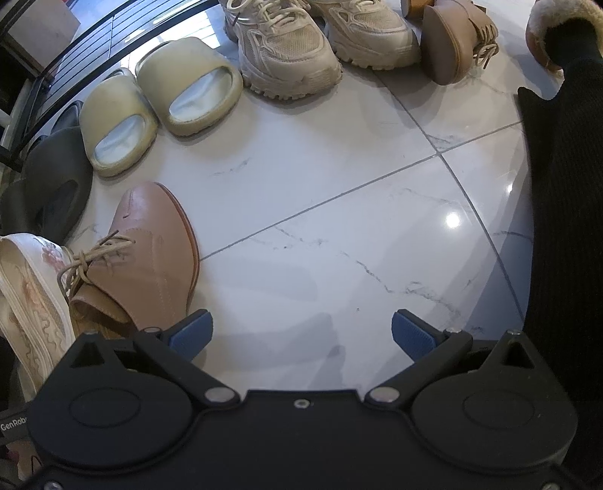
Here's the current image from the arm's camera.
<question>Assess if the spot at (363, 49) is at a larger distance from the camera than the spot at (510, 279).</question>
<answer>Yes.</answer>
<question>From where this photo was taken, how far away is the spot at (234, 23), in meters?</question>
<answer>Approx. 0.238 m.</answer>
<question>Taking 0.4 m as the threshold, is the spot at (320, 44) beyond it from the camera?</question>
<answer>No.</answer>
<question>The spot at (379, 234) is less than 0.1 m from camera, true?</question>
<answer>No.</answer>
<question>What's the spatial distance between the spot at (328, 342) and the spot at (379, 234), in meters?</question>
<answer>Approx. 0.093 m.</answer>
